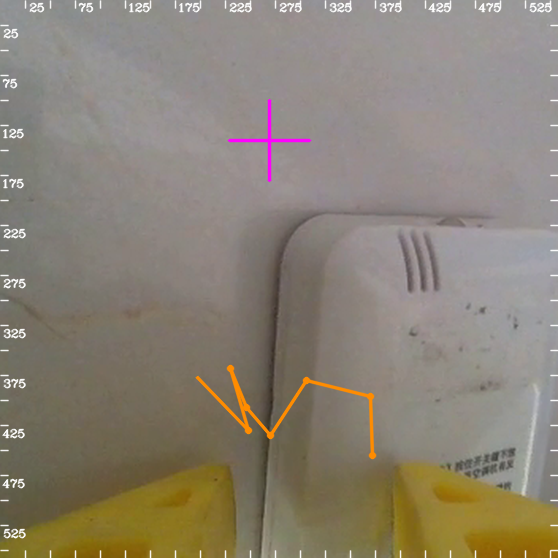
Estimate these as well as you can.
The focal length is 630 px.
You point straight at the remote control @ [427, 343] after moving 0.7 inches right and 0.8 inches up.
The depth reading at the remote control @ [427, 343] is 3.7 inches.
